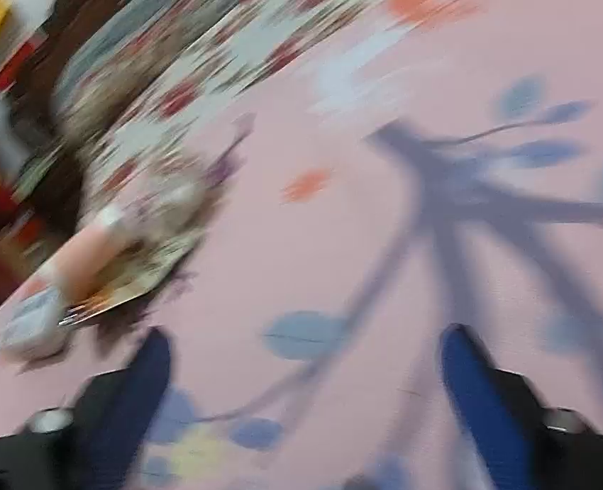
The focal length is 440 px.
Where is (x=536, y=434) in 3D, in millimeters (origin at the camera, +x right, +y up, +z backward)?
(44, -36, -68)

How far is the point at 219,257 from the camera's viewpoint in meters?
0.288

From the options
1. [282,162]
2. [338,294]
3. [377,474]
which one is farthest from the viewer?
[282,162]

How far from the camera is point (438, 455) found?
135mm

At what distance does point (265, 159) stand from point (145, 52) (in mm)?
1229

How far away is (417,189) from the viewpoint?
0.221 metres

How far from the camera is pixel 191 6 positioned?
1.370 m

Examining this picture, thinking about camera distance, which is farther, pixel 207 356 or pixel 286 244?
pixel 286 244

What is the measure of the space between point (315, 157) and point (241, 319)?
12.7 cm

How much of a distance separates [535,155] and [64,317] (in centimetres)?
37.5

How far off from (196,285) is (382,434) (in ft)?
0.560

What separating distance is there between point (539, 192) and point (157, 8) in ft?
6.394

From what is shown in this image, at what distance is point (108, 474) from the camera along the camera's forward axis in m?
0.075

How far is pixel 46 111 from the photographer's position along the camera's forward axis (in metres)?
1.930

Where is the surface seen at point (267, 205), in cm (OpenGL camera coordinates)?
(-2.3, 2.7, -29.5)

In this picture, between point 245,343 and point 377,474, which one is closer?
point 377,474

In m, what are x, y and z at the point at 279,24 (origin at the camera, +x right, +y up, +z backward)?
(-0.048, 0.477, -0.865)

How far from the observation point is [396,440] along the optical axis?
14.8 centimetres

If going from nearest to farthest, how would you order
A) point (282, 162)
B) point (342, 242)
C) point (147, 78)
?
point (342, 242)
point (282, 162)
point (147, 78)

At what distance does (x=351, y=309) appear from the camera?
0.650 ft

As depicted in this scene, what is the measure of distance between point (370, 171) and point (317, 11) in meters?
0.659

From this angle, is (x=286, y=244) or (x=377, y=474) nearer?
(x=377, y=474)

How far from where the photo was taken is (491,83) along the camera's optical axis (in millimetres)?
240
